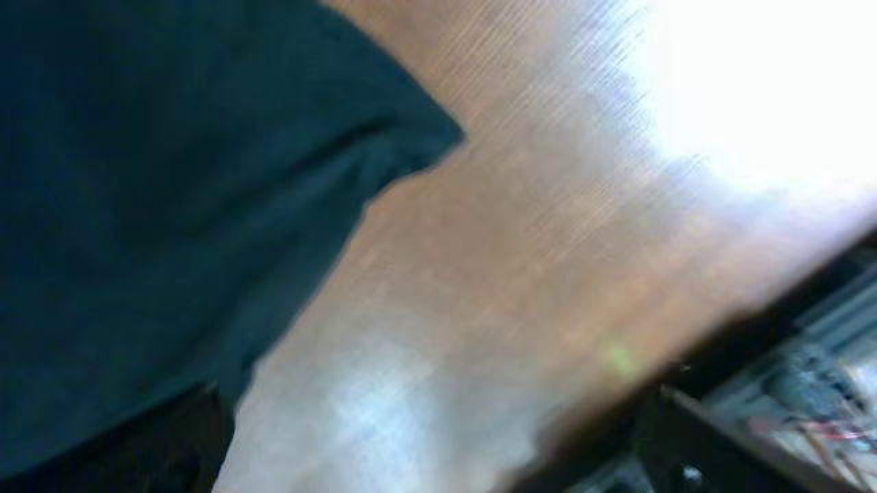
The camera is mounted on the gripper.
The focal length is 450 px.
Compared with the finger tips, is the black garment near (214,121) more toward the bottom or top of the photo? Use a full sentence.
The black garment near (214,121) is nearer the top of the photo than the finger tips.
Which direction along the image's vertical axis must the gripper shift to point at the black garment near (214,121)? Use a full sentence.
From the wrist cam's viewpoint, getting the tool on the black garment near (214,121) means going up.
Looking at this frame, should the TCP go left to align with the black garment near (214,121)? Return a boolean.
True
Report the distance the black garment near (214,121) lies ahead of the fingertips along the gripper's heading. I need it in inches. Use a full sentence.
Measured along the approach axis, the fingertips are short of the black garment near (214,121) by 4.7 inches.
